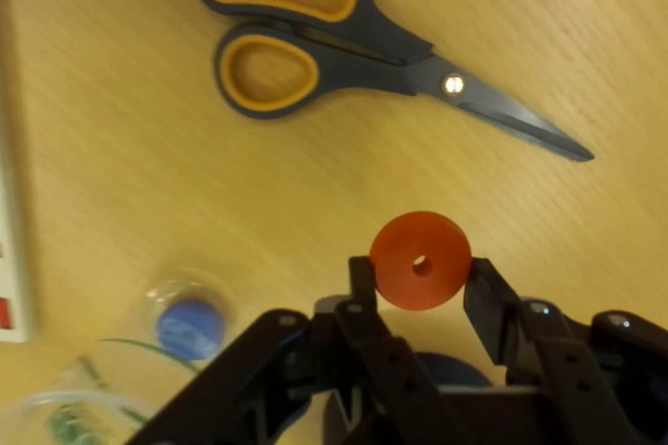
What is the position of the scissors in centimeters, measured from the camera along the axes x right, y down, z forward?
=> (2.5, -7.3, 20.4)
